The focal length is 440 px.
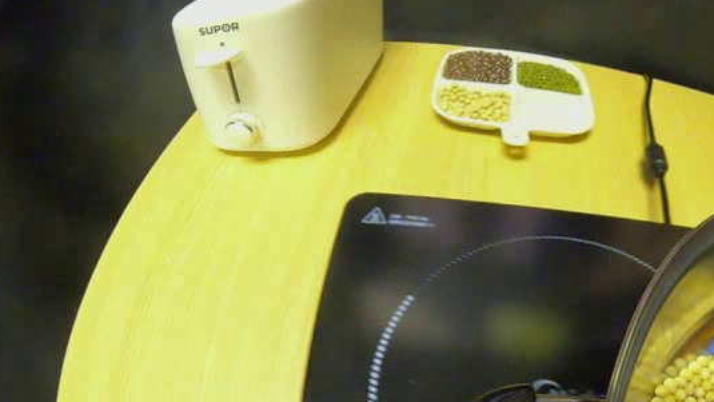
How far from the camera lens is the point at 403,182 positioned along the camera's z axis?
0.336m

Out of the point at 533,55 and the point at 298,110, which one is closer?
the point at 298,110

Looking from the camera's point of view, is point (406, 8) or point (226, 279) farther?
point (406, 8)

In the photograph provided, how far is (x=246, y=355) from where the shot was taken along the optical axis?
24.9 centimetres

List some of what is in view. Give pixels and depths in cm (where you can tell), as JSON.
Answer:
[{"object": "black cable", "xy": [654, 150]}, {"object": "black induction cooktop", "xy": [459, 302], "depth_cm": 20.8}, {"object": "white toaster", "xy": [279, 47], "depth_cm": 28.2}]

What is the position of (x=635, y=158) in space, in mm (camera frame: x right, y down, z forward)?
(251, -56, 335)

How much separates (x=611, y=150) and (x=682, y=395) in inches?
11.04

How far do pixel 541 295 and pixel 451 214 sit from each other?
0.251ft

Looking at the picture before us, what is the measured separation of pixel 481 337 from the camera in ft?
0.631

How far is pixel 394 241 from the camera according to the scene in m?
0.240

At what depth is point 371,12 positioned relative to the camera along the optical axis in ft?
1.300

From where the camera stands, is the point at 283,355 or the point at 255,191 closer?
the point at 283,355

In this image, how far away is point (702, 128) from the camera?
364 mm

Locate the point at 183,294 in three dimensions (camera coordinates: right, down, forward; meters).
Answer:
(-0.131, 0.065, 0.287)

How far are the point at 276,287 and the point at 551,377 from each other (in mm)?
185

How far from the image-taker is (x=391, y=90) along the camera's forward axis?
42.7cm

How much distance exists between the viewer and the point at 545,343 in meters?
0.183

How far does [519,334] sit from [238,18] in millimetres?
286
